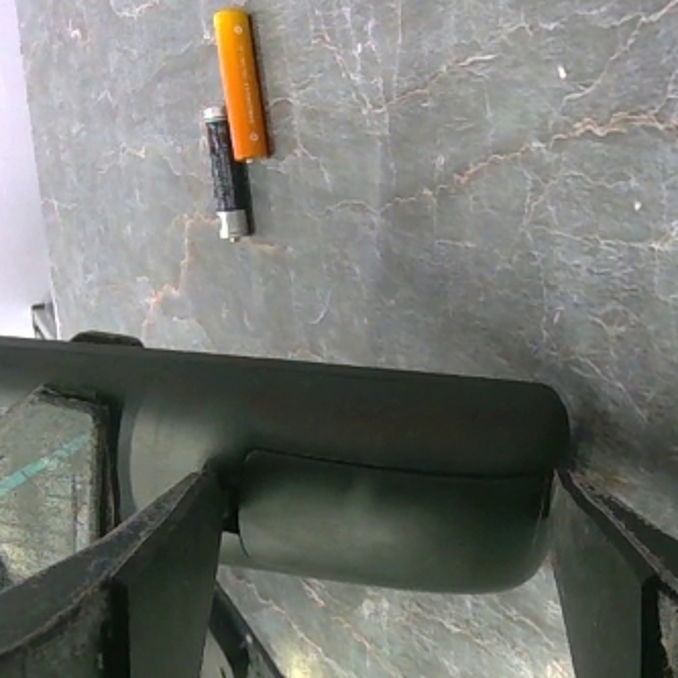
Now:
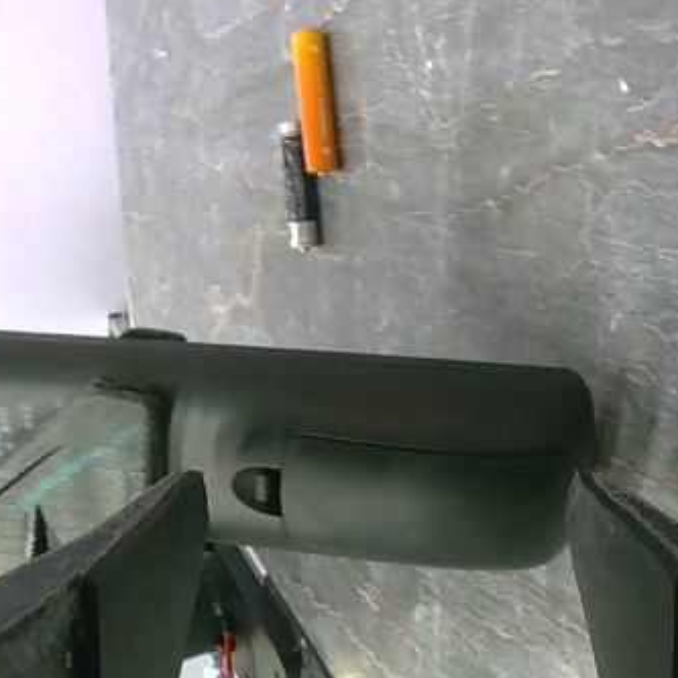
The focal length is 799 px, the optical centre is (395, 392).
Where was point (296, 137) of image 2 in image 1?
[222, 122]
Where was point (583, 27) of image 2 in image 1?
[518, 10]
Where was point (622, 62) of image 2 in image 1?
[559, 47]
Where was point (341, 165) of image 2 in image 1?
[270, 152]
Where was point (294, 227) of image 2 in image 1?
[223, 216]
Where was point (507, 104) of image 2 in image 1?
[442, 90]
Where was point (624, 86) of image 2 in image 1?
[562, 72]
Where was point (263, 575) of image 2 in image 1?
hidden
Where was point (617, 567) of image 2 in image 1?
on the gripper
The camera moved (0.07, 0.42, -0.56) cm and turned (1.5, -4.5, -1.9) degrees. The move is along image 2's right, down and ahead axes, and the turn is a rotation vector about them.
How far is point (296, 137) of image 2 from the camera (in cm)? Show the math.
Same point in image 1: (222, 122)
Lens distortion: small
Corrected for the turn = (222, 122) rotated by (-1.5, 4.5, 1.9) degrees = (296, 144)
Shift in y = 144 - 137 = 7 px, too small to triangulate
Estimated depth: about 26.5 cm
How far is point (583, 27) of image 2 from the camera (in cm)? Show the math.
Same point in image 1: (518, 10)
Lens distortion: small
Corrected for the turn = (518, 10) rotated by (-1.5, 4.5, 1.9) degrees = (594, 35)
Shift in x = 594 - 583 = 11 px
Pixels from centre = 594 - 395 = 199 px
Depth = (focal length * move right - pixels from centre * move ahead) / shift = (799 * 0.07 - 199 * (-0.56)) / 11 = (55.93 - (-111.44)) / 11 = 167.37 / 11 = 15.2 cm
